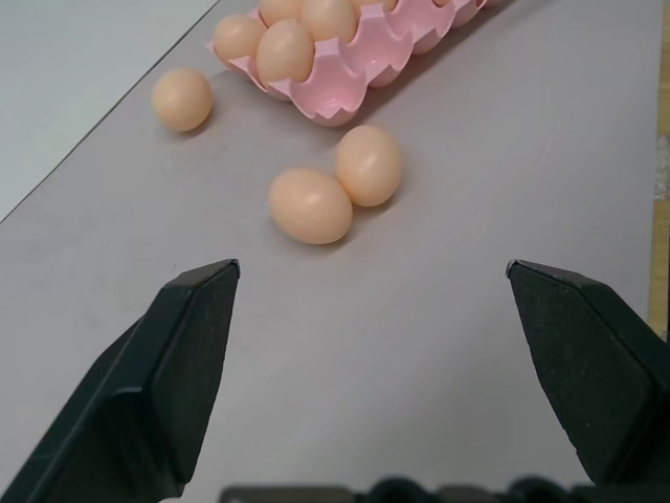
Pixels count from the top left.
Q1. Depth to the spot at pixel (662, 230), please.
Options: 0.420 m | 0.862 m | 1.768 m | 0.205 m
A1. 0.205 m

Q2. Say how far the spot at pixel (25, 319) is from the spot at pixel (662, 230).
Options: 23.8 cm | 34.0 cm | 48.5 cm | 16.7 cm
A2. 34.0 cm

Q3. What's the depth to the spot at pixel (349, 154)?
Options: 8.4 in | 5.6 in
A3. 8.4 in

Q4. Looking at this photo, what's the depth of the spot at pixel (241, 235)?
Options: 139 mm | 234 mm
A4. 234 mm

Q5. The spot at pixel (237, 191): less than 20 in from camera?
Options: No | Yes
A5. Yes

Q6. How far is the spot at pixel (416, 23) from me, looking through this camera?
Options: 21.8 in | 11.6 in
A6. 11.6 in

